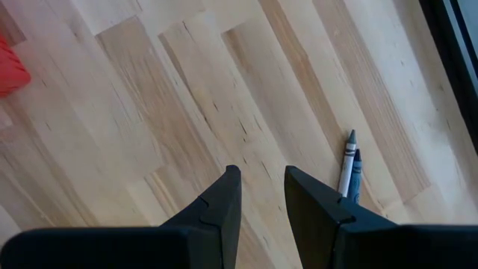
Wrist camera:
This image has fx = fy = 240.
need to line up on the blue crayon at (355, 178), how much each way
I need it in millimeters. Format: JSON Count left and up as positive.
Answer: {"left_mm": -97, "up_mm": -64}
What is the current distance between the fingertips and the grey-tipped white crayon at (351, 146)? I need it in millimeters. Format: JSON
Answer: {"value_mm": 149}
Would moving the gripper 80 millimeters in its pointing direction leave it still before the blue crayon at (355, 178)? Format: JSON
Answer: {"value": true}
